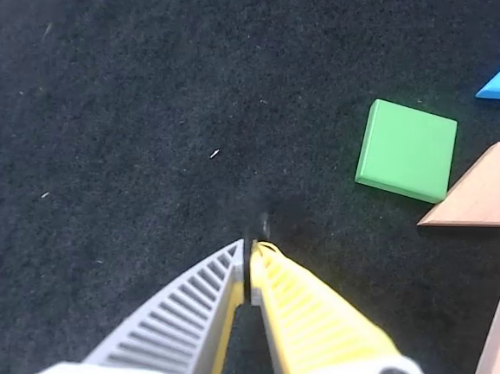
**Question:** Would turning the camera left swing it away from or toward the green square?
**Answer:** away from

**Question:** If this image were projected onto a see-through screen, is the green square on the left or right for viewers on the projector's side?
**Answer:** right

